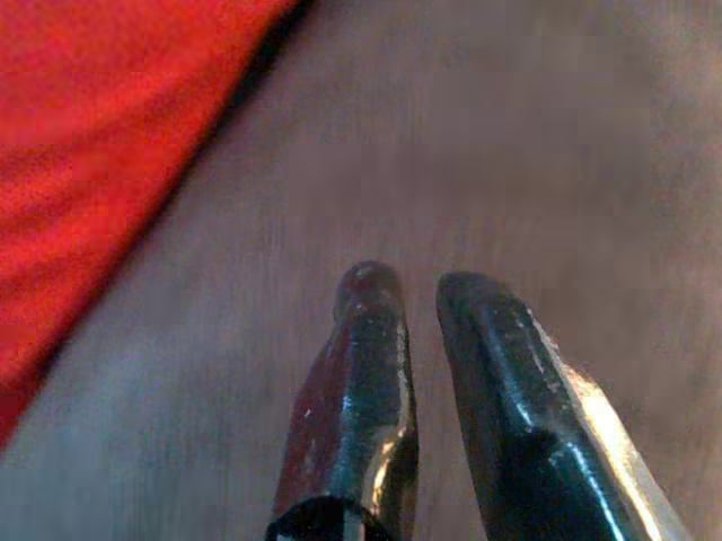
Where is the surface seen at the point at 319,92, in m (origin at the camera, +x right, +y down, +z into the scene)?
(-0.019, -0.074, 0.194)

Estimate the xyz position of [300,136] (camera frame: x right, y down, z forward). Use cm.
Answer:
(-2.6, -5.3, 18.6)

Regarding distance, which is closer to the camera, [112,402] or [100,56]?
[112,402]

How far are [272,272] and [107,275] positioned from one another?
0.288 ft

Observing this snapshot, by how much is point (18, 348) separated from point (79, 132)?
0.090m

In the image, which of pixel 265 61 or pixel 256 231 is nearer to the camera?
pixel 256 231

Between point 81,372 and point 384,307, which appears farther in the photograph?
point 81,372

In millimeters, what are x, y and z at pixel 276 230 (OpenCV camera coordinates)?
(-32, -13, 167)

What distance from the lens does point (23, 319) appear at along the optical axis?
7.05 inches

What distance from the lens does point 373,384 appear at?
0.198ft

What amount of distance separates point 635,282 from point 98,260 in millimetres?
209

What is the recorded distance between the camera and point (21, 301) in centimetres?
17.7

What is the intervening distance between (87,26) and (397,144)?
124 mm

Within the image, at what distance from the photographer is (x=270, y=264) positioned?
6.33 inches

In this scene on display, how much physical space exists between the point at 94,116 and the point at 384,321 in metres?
0.169

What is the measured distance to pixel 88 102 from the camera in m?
0.176

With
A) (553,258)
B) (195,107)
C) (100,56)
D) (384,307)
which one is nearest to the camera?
(384,307)

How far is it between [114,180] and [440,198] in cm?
14.1

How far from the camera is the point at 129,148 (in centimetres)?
19.9

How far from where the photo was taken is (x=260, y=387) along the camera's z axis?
0.141 meters

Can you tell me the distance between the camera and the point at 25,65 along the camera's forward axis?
0.518 feet

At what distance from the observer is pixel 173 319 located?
0.162 metres

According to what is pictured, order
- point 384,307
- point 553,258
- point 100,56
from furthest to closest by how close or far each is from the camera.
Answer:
1. point 100,56
2. point 553,258
3. point 384,307
